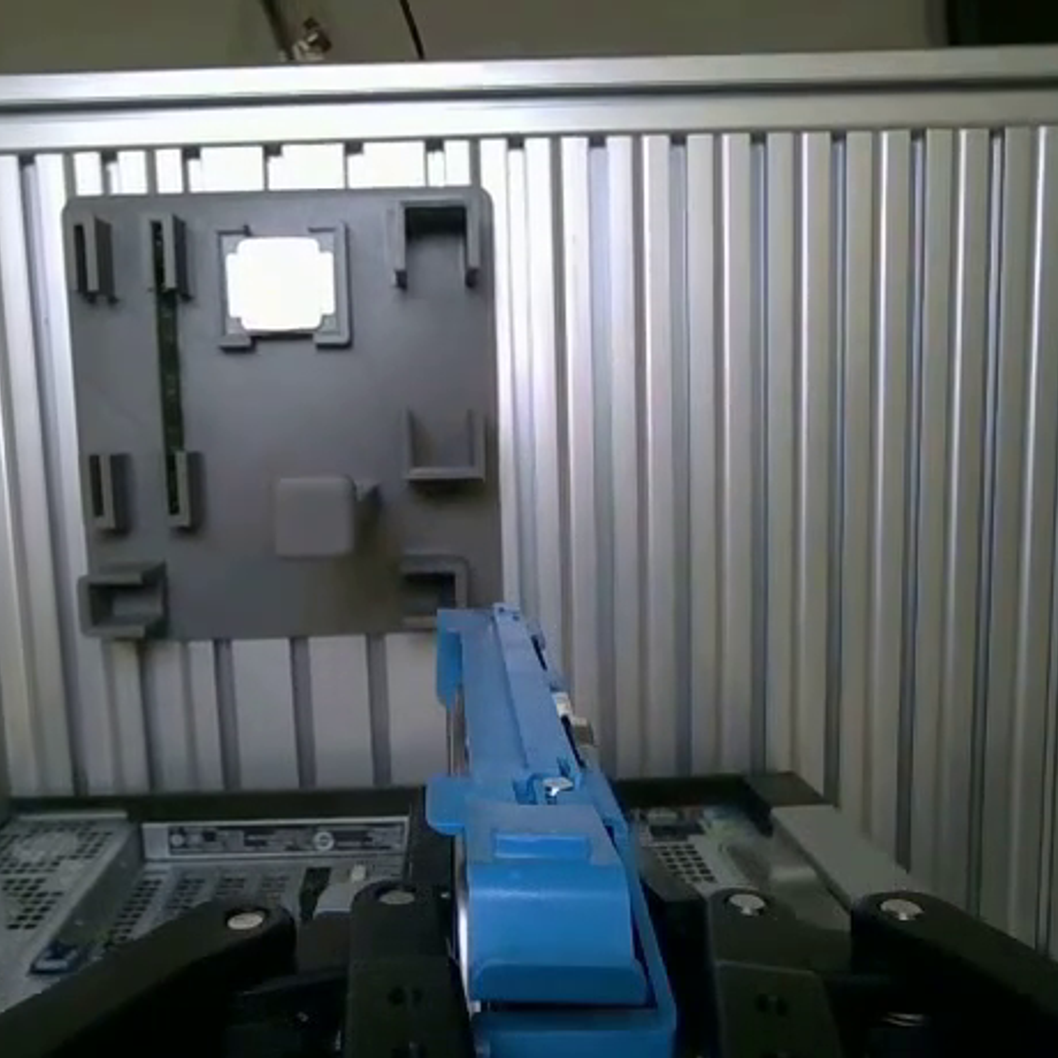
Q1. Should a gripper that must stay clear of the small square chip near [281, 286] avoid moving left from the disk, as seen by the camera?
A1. yes

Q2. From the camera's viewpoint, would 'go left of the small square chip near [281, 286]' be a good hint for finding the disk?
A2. no

